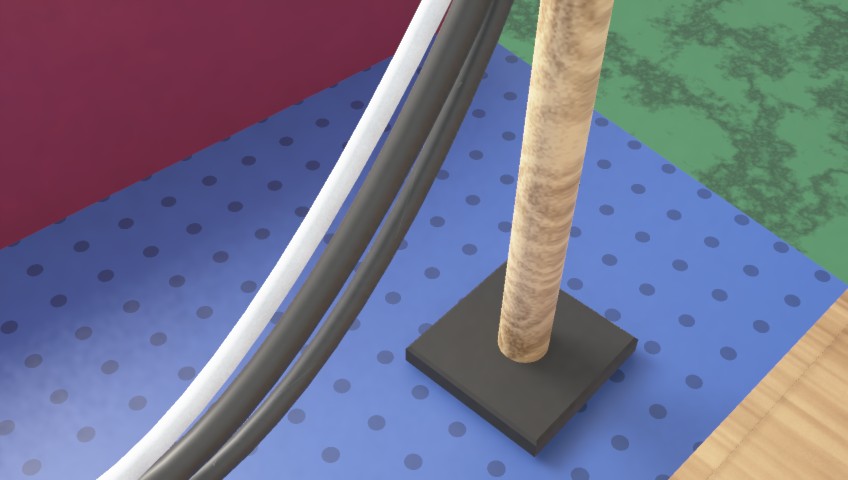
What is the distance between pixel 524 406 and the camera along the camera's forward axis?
557mm

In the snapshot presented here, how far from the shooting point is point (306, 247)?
1.143 ft

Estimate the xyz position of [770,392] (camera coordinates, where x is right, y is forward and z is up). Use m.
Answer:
(0.113, 0.331, -0.050)

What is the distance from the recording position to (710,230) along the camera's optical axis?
0.67m

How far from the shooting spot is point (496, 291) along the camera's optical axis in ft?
2.01

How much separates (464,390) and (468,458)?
3.8cm

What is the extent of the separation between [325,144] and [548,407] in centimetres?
26.7

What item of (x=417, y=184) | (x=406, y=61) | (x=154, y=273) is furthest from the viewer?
(x=154, y=273)

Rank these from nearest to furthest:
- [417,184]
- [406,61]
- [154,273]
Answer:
[406,61] < [417,184] < [154,273]

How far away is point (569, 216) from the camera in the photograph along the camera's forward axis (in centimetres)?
49.6

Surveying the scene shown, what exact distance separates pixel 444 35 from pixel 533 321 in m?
0.23

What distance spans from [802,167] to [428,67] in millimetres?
1649

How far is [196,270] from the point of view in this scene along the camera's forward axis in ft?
2.09

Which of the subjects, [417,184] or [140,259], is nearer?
[417,184]

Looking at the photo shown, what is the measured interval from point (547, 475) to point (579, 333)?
89mm

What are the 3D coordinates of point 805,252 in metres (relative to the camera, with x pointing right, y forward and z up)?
(0.645, 1.710, -0.021)

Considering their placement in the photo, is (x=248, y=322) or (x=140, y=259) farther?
(x=140, y=259)

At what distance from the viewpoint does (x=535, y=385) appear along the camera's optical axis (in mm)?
567

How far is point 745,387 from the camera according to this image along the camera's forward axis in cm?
58.7

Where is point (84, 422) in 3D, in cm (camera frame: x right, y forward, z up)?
(-18.8, 56.1, -10.1)

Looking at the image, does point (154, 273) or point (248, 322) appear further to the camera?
point (154, 273)

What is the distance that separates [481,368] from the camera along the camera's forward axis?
574mm

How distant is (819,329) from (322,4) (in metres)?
0.46
